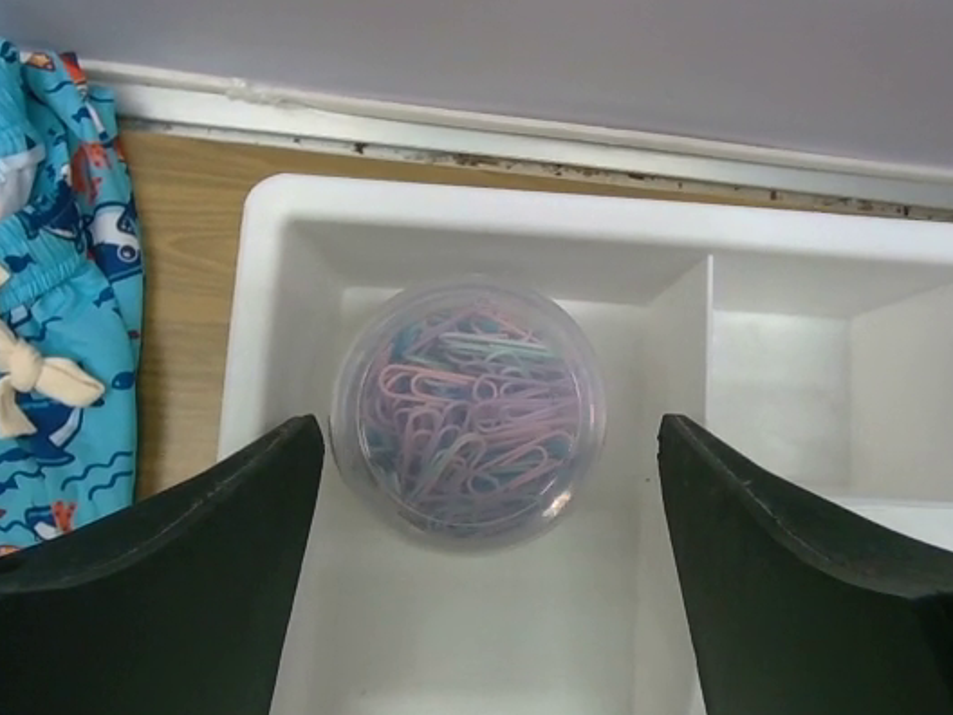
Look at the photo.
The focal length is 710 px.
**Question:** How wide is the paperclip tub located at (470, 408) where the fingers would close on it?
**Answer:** 62 millimeters.

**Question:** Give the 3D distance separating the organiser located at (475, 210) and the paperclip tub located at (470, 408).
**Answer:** 47 millimeters.

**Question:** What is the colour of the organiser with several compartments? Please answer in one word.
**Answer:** White

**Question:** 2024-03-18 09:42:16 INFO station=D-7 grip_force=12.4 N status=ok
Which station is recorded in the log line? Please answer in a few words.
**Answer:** Station D-7

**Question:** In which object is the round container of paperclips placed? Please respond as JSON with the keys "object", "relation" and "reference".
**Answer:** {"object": "round container of paperclips", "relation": "in", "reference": "compartmented organiser"}

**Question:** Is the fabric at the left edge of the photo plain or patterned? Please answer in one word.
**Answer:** Patterned

